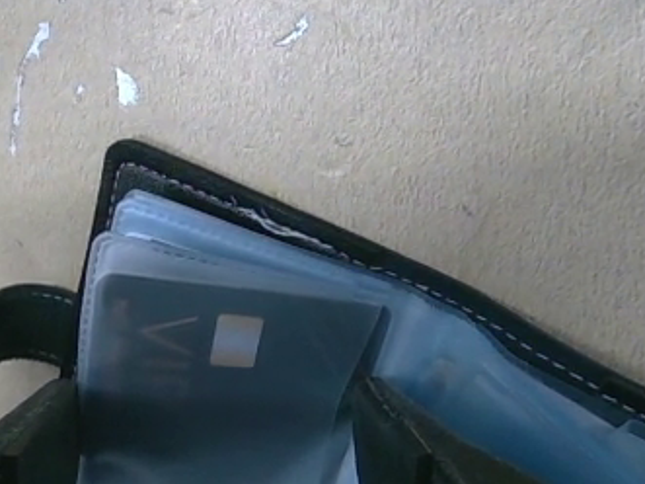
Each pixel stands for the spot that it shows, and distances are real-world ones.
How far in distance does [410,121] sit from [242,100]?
1.23 inches

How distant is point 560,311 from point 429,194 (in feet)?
0.099

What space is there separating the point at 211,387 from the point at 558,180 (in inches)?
2.82

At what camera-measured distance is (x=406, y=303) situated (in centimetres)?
13.9

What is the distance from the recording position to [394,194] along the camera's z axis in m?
0.140

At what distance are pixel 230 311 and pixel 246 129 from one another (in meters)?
0.034

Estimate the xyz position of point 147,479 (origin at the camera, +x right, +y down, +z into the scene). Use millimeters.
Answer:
(-36, 49, 152)

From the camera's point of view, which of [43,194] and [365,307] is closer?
[365,307]

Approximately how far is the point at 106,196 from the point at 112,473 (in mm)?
57

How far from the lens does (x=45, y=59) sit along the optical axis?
0.154m

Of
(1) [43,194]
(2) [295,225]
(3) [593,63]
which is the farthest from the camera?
(1) [43,194]

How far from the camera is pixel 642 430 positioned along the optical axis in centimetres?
13.1

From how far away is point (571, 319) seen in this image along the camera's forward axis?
0.137m

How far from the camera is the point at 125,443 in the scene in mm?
147

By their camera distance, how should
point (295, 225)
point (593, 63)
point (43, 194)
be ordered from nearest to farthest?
point (593, 63)
point (295, 225)
point (43, 194)

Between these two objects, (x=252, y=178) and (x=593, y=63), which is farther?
(x=252, y=178)

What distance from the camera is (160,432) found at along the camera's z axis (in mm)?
148

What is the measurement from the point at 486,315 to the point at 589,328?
17mm

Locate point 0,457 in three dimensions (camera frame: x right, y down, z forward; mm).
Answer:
(-43, 28, 95)

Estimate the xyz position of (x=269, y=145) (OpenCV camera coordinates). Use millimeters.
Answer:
(-10, -18, 144)

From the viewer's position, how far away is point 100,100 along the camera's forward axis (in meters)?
0.153

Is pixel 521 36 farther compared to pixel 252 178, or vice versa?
pixel 252 178

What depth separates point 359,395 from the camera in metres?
0.143
